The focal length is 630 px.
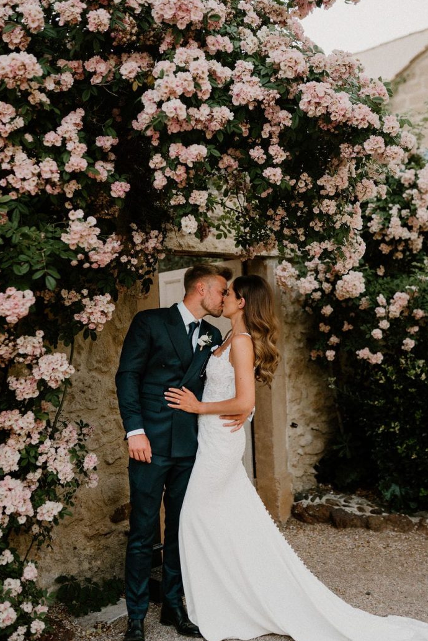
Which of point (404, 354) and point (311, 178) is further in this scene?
point (404, 354)

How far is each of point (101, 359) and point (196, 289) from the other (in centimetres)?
85

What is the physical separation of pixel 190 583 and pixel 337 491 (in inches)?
113

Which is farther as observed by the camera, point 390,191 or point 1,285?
point 390,191

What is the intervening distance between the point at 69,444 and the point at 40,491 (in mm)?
265

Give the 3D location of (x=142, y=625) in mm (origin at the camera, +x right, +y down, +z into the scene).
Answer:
(-377, 1605, 3351)

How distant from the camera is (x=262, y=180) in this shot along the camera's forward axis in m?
3.22

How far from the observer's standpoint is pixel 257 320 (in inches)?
138

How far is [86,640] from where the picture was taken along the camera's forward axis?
3409mm

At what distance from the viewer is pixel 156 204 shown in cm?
380

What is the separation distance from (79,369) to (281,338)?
7.86 feet

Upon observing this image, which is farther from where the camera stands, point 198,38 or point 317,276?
point 317,276

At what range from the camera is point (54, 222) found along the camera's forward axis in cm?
298

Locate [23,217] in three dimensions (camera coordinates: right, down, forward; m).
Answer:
(-0.85, -0.46, 2.82)

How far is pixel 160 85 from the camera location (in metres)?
2.72

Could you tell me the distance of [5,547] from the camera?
2982 mm

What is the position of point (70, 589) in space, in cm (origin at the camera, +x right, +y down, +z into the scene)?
(-84, 158, 373)

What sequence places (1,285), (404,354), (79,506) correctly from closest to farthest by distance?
(1,285)
(79,506)
(404,354)

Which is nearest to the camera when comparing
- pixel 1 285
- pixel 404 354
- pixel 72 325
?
pixel 1 285

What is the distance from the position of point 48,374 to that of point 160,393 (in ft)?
2.46

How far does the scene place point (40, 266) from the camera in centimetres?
258

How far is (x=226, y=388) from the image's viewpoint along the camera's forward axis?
353 centimetres

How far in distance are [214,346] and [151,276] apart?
90 centimetres
